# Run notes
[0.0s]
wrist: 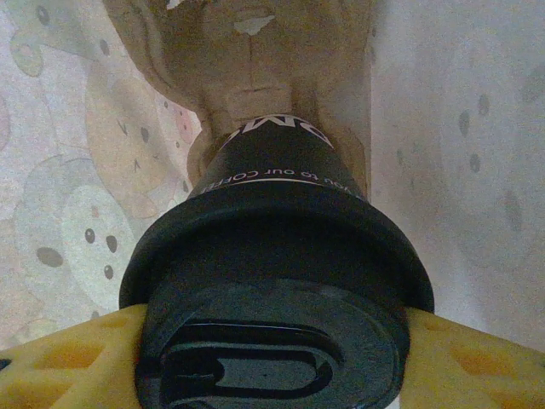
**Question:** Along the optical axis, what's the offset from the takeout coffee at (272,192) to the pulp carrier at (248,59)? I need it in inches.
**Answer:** About 3.2 inches further away.

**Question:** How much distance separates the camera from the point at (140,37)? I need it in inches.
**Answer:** Maybe 5.9 inches.

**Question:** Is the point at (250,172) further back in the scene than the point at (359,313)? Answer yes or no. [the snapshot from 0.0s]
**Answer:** yes

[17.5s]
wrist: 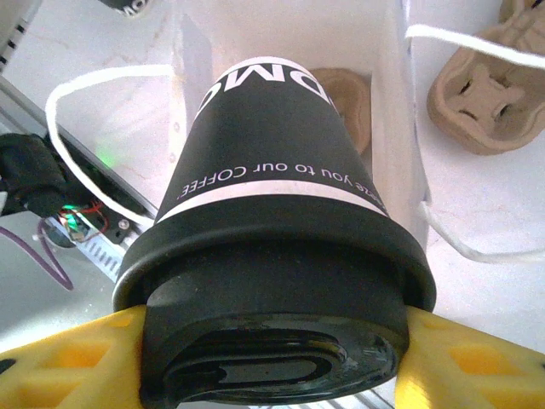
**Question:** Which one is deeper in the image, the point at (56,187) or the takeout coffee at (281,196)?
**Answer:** The point at (56,187).

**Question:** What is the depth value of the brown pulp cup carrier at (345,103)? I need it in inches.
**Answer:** Its depth is about 15.0 inches.

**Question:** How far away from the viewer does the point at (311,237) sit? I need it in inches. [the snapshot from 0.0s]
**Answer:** 2.9 inches, roughly.

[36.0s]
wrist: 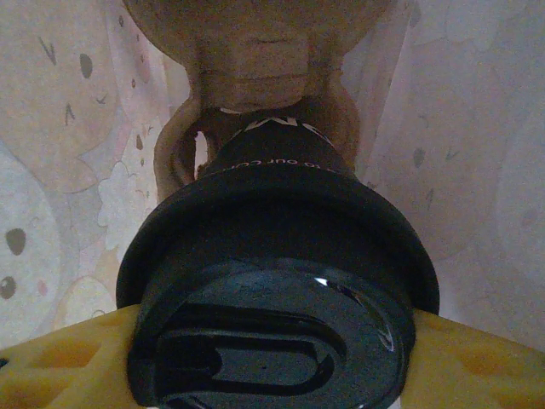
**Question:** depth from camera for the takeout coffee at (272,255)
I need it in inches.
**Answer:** Approximately 2.4 inches.

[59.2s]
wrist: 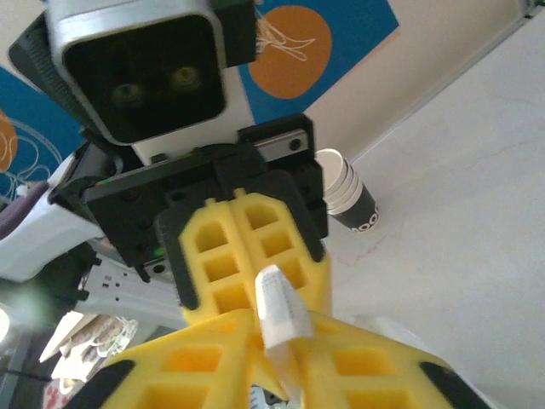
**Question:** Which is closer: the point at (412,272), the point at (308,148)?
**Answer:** The point at (308,148), by the look of it.

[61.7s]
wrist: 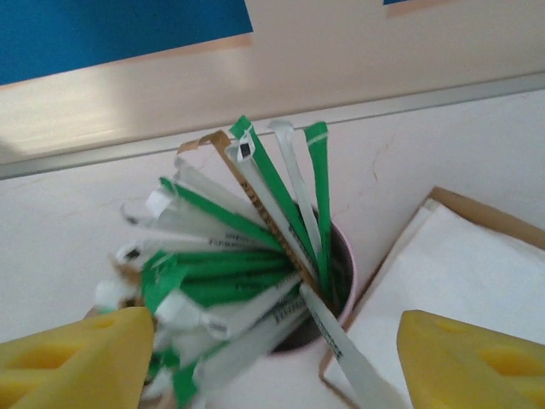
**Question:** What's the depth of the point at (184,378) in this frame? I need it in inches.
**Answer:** Its depth is about 5.4 inches.

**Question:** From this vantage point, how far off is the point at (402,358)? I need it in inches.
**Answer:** 3.6 inches, roughly.

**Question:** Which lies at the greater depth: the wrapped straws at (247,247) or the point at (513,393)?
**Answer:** The wrapped straws at (247,247) is farther.

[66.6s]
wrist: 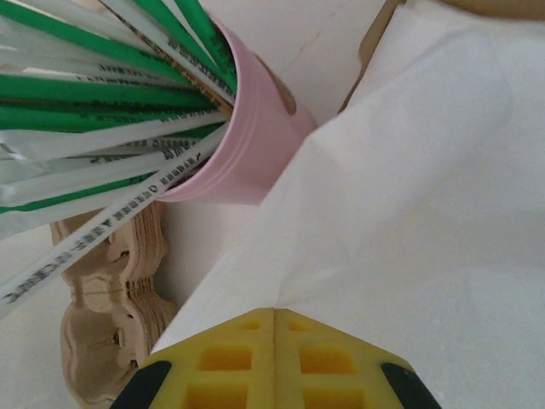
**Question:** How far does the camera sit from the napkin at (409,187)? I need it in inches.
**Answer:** Maybe 9.3 inches.

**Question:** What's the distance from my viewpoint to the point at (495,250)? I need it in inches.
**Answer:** 8.8 inches or so.

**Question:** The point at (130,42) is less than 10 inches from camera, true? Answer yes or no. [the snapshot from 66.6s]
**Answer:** yes

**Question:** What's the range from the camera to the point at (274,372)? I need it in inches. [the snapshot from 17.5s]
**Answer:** Roughly 3.4 inches from the viewpoint.

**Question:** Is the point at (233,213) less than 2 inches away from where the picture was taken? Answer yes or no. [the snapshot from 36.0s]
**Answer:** no

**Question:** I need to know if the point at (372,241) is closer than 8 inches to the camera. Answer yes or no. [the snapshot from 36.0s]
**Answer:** yes

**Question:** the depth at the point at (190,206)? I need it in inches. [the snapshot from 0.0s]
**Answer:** Depth: 3.0 inches.

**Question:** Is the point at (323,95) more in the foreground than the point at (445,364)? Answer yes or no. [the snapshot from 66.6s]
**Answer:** no

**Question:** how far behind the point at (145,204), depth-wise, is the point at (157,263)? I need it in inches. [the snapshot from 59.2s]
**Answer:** Approximately 1.2 inches.

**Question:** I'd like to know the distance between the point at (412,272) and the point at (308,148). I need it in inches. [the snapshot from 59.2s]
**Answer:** 16.4 inches

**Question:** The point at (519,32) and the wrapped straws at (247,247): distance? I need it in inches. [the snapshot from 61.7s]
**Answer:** I'd say 14.5 inches.

